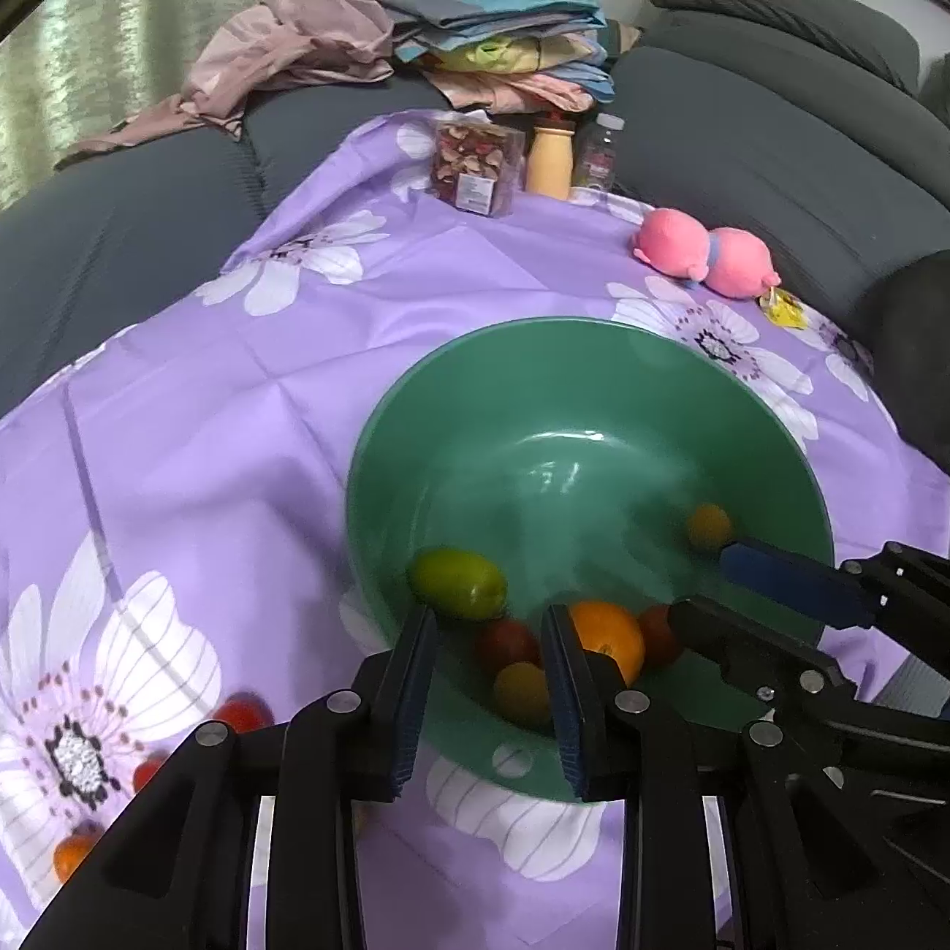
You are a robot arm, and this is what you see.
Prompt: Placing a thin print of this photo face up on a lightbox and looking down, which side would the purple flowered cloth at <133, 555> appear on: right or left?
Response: Left

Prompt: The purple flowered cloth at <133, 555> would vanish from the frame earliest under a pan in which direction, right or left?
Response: Right

